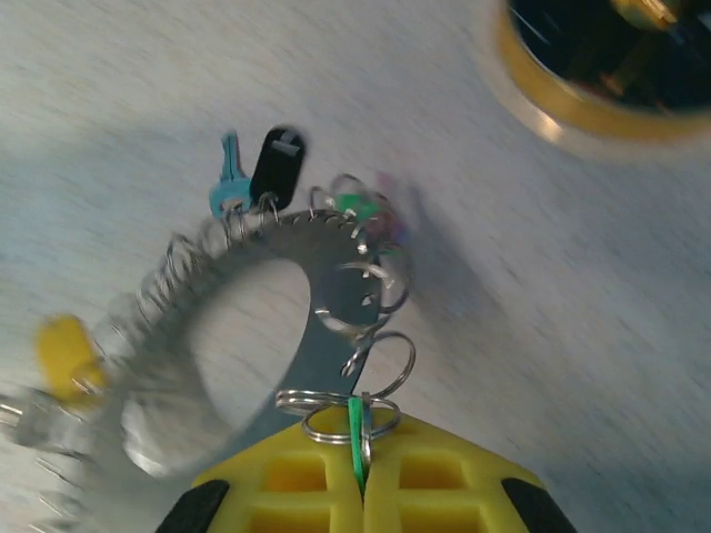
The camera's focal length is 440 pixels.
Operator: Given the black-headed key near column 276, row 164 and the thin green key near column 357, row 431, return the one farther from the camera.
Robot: The black-headed key
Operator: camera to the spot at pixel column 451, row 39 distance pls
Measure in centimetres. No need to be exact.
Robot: About 26 centimetres
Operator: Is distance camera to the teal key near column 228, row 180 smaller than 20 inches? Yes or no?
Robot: Yes
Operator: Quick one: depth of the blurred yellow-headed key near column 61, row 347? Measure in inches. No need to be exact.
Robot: About 8 inches
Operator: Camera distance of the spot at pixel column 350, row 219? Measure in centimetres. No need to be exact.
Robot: About 21 centimetres
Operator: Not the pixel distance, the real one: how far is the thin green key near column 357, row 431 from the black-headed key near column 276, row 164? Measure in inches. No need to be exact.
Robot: About 7 inches
